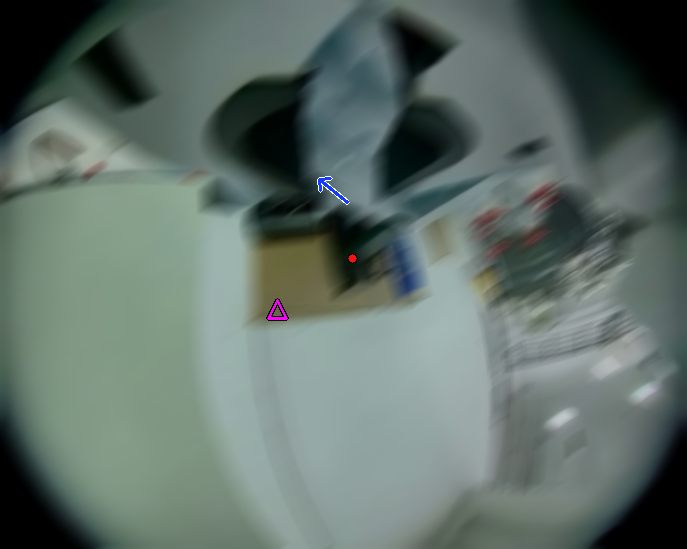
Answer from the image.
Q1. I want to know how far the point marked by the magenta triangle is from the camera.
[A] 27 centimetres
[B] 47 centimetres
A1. A

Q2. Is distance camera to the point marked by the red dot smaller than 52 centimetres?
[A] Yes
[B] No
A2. A

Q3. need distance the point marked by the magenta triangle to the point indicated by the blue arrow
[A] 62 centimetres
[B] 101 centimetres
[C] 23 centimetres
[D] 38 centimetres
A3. C

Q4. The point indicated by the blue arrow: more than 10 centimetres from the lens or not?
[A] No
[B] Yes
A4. B

